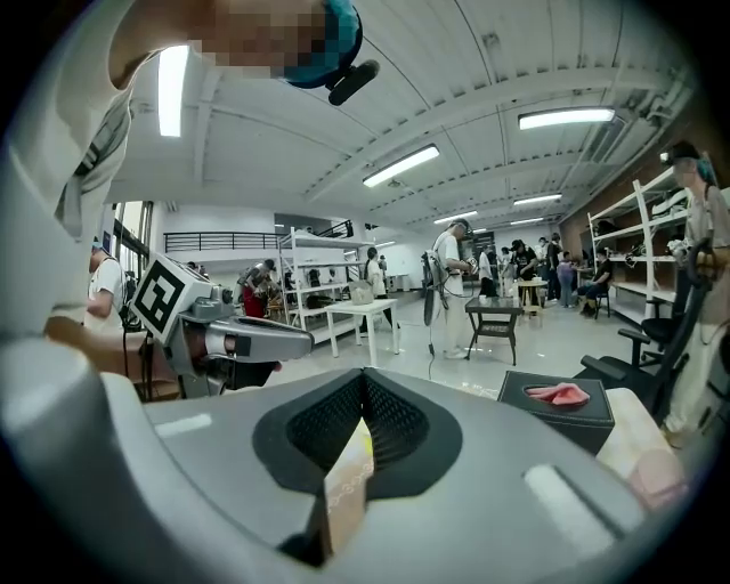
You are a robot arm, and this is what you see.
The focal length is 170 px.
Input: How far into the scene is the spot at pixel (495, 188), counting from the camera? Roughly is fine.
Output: 3.2 metres
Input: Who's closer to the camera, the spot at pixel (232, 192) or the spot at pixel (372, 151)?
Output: the spot at pixel (372, 151)
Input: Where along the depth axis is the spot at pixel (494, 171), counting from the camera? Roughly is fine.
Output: 2.4 metres
